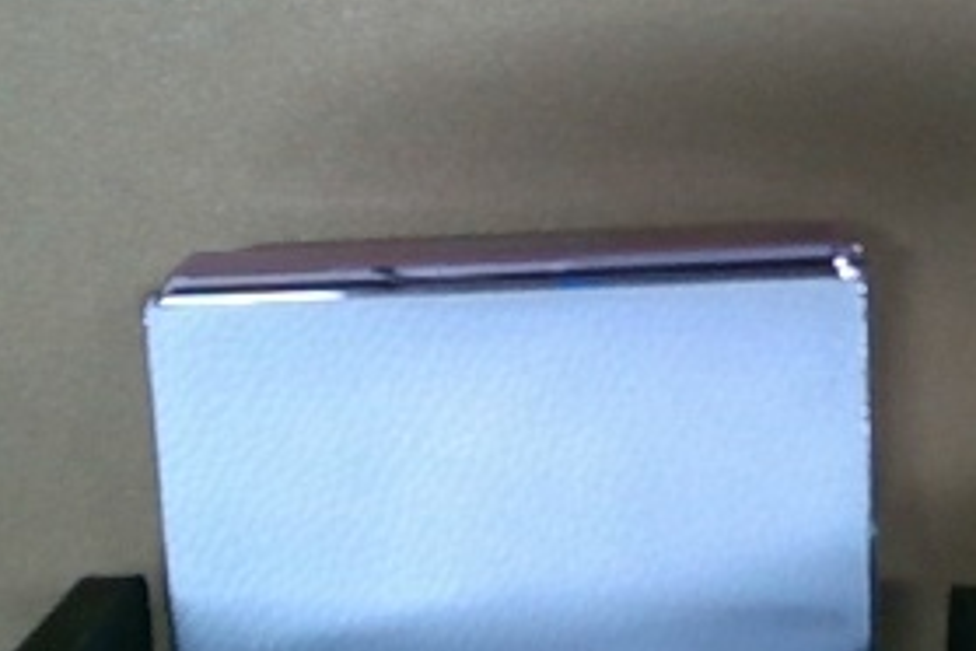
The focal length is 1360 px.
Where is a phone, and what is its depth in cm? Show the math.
Pixel: (515, 505)
Edges: (174, 609), (870, 595)
Size in the image = sqrt((870 - 174)^2 + (609 - 595)^2) = 696 px
Real size ≈ 7.2 cm
Distance from the camera = focal length * real size / size in the image = 1360 * 7.2 / 696 = 14.1 cm
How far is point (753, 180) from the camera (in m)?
0.15
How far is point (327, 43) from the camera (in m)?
0.15
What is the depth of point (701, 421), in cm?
13.8
